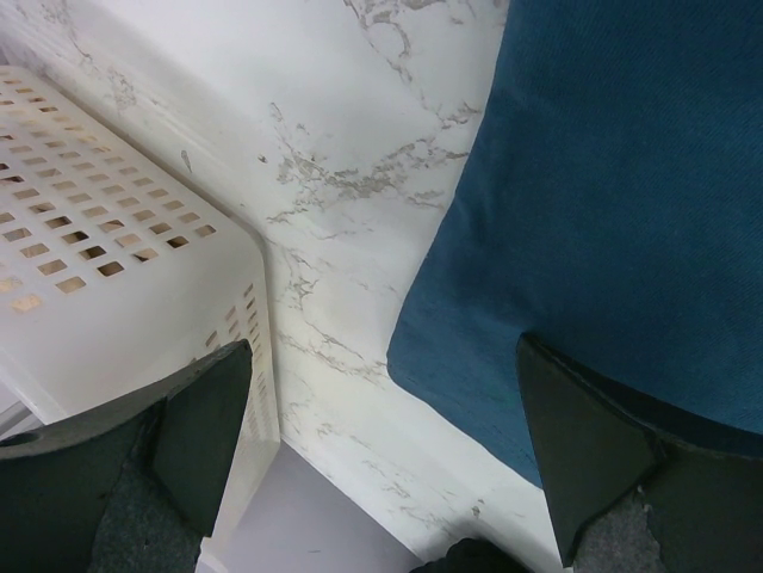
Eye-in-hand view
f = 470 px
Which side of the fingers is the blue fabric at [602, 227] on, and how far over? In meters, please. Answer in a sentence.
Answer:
Measured sideways from the fingers, the position of the blue fabric at [602, 227] is 0.052 meters to the right.
